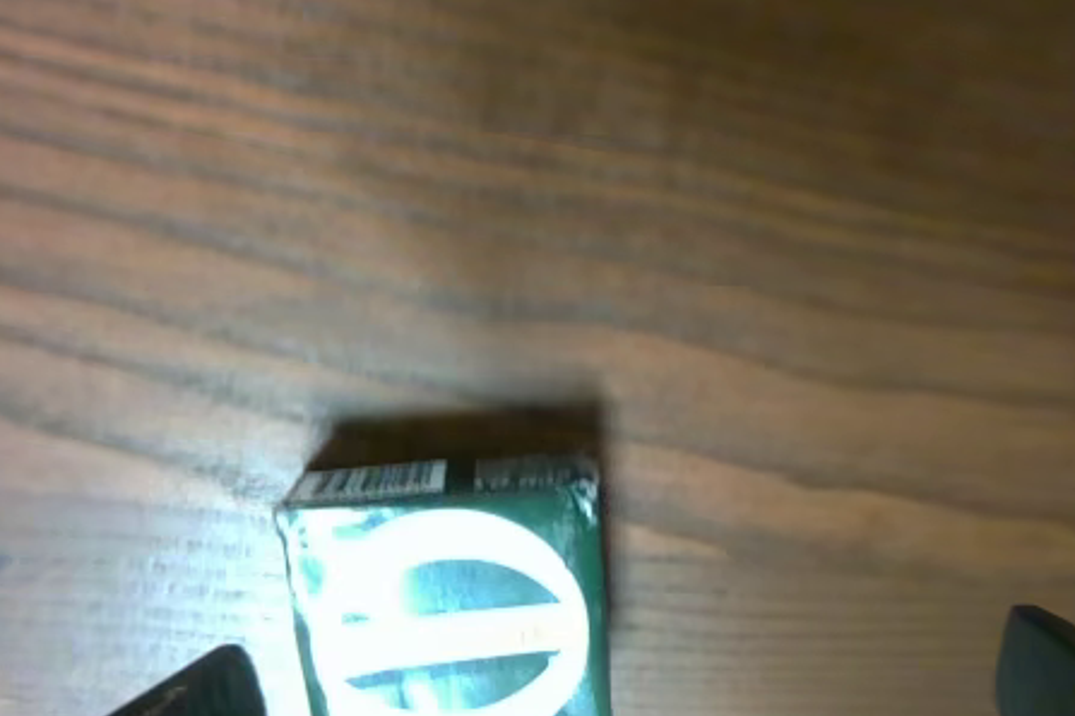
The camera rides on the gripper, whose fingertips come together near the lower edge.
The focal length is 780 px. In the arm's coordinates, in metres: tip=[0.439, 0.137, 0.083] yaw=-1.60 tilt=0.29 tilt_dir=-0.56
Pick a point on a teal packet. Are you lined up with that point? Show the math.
Teal packet: at (443, 551)
Going straight down, the gripper lands at: (559, 534)
Error right in the image ~ -0.022 m
Error up in the image ~ -0.003 m
Image right, in the arm's axes = (cos(yaw), sin(yaw)) = (cos(-1.60), sin(-1.60)) = (-0.029, -1.000)
Image up, in the arm's axes = (-sin(yaw), cos(yaw)) = (1.000, -0.029)
Move = error right * image right + error up * image up = -0.022 * (-0.029, -1.000) + (-0.003) * (1.000, -0.029) = (-0.002, 0.022) m
Goal = tip + move = (0.439, 0.137) + (-0.002, 0.022) = (0.437, 0.159) m
Length of the move = sqrt((-0.002)**2 + 0.022**2) = 0.022 m
Lined up (within 0.02 m)? 0.022 >= 0.02, so no
